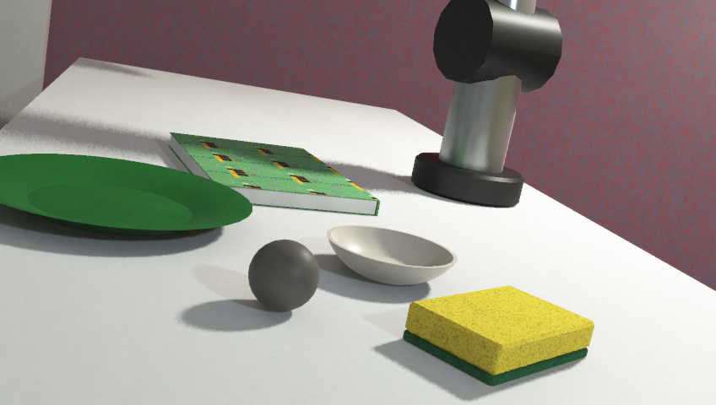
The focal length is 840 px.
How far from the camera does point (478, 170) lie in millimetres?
958

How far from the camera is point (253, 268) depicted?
490 millimetres

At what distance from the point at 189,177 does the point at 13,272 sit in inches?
10.26

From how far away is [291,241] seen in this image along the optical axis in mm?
498

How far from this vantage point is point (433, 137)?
147.8 centimetres

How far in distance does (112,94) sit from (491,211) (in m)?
0.63

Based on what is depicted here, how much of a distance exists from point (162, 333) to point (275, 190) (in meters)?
0.32

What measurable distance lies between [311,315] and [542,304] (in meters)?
0.15

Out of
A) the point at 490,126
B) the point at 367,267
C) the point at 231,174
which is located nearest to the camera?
the point at 367,267

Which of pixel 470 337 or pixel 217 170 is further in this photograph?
pixel 217 170

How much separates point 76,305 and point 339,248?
0.19 metres

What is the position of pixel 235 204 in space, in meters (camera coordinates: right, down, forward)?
(-0.098, 0.002, 0.672)

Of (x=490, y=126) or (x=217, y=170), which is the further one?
(x=490, y=126)

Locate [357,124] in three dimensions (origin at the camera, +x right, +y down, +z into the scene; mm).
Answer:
(-1, -135, 1448)

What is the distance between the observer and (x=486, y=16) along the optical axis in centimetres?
90.1

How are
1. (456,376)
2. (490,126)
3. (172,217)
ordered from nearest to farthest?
(456,376) < (172,217) < (490,126)

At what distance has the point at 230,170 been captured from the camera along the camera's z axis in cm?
79.3

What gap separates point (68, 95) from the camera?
1.15m

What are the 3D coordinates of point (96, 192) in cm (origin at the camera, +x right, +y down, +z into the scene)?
(-21.0, -0.8, 67.1)

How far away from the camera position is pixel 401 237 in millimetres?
656

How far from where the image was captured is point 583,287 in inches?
27.08

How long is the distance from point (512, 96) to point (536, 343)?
523 mm
